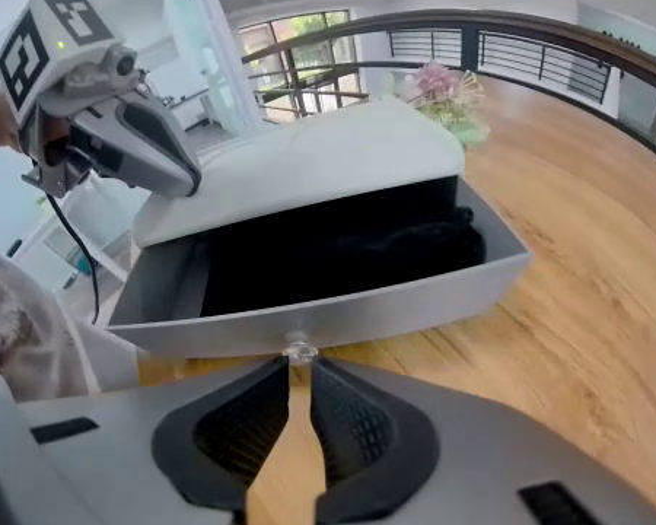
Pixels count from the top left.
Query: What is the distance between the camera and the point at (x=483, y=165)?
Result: 0.230 meters
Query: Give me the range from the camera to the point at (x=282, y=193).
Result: 0.130 meters
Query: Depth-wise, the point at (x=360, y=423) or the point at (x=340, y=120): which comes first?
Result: The point at (x=360, y=423)
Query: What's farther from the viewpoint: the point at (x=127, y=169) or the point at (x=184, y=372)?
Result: The point at (x=184, y=372)
